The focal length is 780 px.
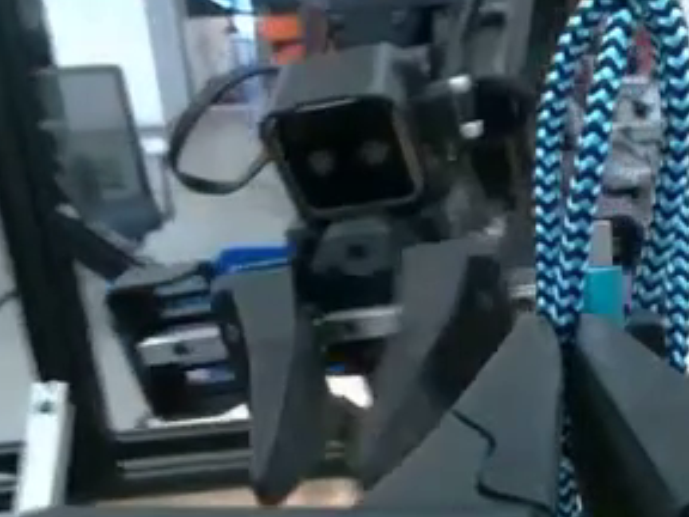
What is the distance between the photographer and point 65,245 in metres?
0.588

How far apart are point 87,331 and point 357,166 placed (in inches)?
16.64

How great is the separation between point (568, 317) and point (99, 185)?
3307 mm

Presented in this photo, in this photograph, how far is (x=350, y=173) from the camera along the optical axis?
25.1 cm

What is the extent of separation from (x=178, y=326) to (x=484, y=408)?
0.736 feet

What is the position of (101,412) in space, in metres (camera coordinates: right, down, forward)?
(-0.181, 0.117, 0.640)

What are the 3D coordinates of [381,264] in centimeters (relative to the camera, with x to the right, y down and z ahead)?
(1.3, 0.2, 25.2)

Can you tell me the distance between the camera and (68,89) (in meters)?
3.307

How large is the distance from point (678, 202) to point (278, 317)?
148 mm

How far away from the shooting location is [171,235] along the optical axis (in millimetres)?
3600

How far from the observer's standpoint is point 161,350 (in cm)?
28.8

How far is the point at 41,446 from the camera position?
0.603 m

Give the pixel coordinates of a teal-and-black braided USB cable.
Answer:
(673,161)

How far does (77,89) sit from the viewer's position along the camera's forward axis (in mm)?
3320

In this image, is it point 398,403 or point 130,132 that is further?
point 130,132

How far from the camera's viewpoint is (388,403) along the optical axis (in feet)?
0.656

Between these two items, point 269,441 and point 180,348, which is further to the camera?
point 180,348
